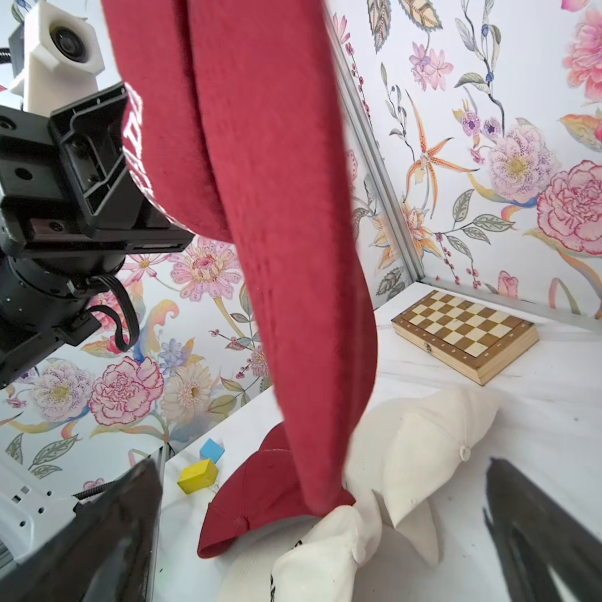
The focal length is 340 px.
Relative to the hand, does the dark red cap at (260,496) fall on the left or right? Left!
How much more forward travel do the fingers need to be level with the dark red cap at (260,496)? Roughly 7.6in ahead of the tips.
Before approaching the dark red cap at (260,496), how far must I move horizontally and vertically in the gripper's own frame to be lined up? It's 2.9in left and 11.7in down.
